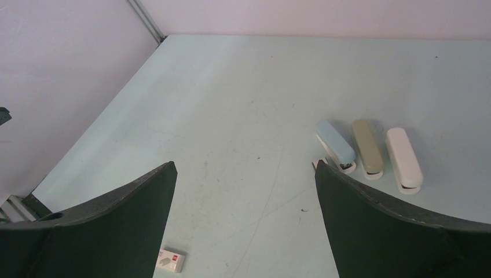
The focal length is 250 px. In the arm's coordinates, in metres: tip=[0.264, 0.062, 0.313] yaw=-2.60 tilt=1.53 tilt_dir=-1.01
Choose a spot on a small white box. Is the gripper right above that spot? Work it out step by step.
Small white box: at (169, 260)
Going straight down, the gripper lands at: (311, 260)
Offset right in the picture ≈ -0.248 m
Offset up in the picture ≈ 0.013 m
Picture right, in the arm's axes = (cos(yaw), sin(yaw)) = (cos(-2.60), sin(-2.60)) = (-0.857, -0.516)
Picture up, in the arm's axes = (-sin(yaw), cos(yaw)) = (0.516, -0.857)
Move = offset right × picture right + offset up × picture up = -0.248 × (-0.857, -0.516) + 0.013 × (0.516, -0.857) = (0.219, 0.117) m
New position = tip + move = (0.264, 0.062) + (0.219, 0.117) = (0.483, 0.179) m
Distance to move = √(0.219² + 0.117²) = 0.248 m
Lined up (within 0.02 m)? 0.248 ≥ 0.02, so no
